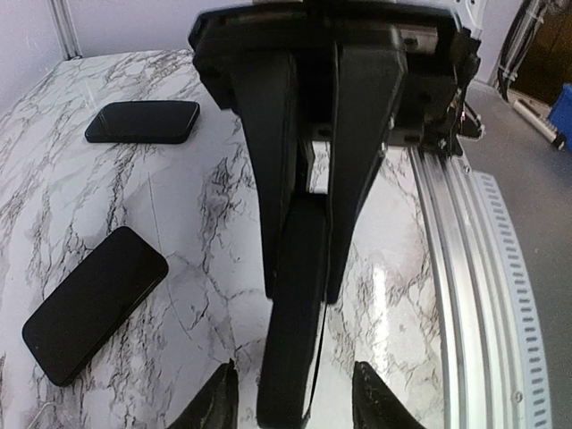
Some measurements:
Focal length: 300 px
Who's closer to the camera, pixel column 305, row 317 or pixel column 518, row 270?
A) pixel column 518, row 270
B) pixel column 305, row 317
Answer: B
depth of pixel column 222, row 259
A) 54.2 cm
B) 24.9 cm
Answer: B
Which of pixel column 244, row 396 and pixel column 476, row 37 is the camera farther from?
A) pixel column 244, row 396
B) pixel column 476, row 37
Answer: B
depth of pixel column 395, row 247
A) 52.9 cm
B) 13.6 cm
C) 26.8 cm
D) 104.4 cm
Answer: C
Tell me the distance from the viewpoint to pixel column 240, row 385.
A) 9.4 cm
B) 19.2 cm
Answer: B
